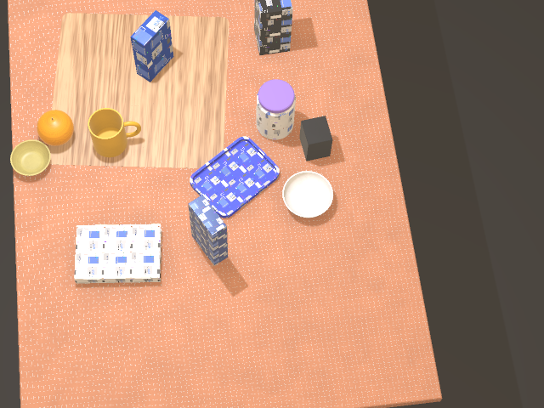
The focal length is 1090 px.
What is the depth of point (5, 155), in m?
3.372
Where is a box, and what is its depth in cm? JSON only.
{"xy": [208, 229], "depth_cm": 223.3}
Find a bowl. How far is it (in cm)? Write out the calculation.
Pixel: (308, 194)
Edges: (282, 194), (332, 194)
Size in the image = 332 - 282 = 50 px
Actual size ≈ 11.3 cm
Depth = focal length · actual size / size in the image = 1090 · 11.3 / 50 = 246.3 cm
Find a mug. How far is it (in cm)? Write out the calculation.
Pixel: (110, 132)
Edges: (91, 115), (126, 145)
Size in the image = √((126 - 91)² + (145 - 115)²) = 46 px
Actual size ≈ 10.3 cm
Depth = focal length · actual size / size in the image = 1090 · 10.3 / 46 = 244.1 cm
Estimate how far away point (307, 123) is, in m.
2.445
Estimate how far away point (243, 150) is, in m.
2.505
